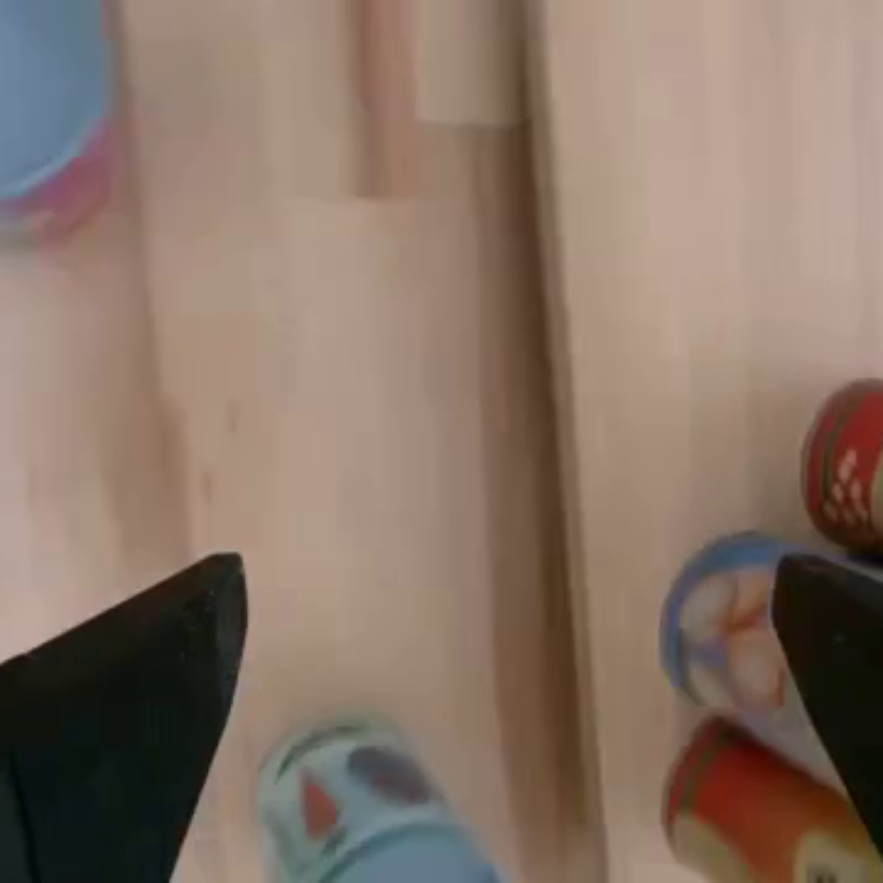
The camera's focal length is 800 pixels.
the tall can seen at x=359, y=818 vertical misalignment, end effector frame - down: 13 centimetres
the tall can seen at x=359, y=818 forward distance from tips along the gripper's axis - 8 centimetres
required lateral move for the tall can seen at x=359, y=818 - left
